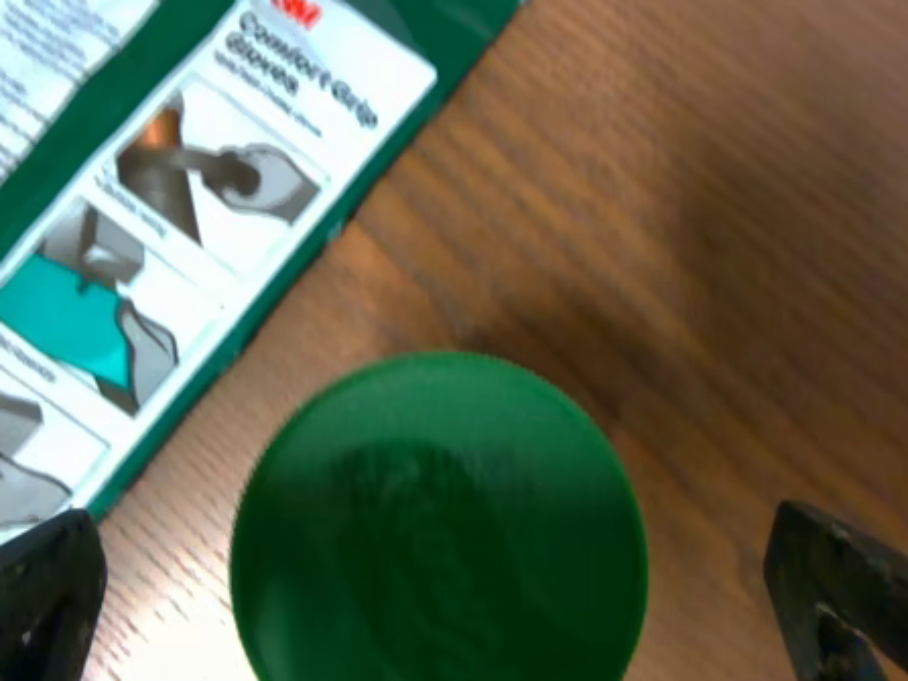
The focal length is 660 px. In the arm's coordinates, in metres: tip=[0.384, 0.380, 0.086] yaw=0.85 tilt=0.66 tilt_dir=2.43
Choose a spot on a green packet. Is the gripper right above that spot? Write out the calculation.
Green packet: at (55, 232)
Going straight down, the gripper lands at: (422, 559)
Error right in the image ≈ -0.103 m
Error up in the image ≈ 0.078 m
Image right, in the arm's axes = (cos(yaw), sin(yaw)) = (cos(0.85), sin(0.85)) = (0.660, 0.751)
Image up, in the arm's axes = (-sin(yaw), cos(yaw)) = (-0.751, 0.660)
Move = error right · image right + error up · image up = -0.103 · (0.660, 0.751) + 0.078 · (-0.751, 0.660) = (-0.127, -0.026) m
Target = tip + move = (0.384, 0.380) + (-0.127, -0.026) = (0.257, 0.354) m
Length of the move = √((-0.127)² + (-0.026)²) = 0.130 m
Lined up (within 0.02 m)? 0.130 ≥ 0.02, so no
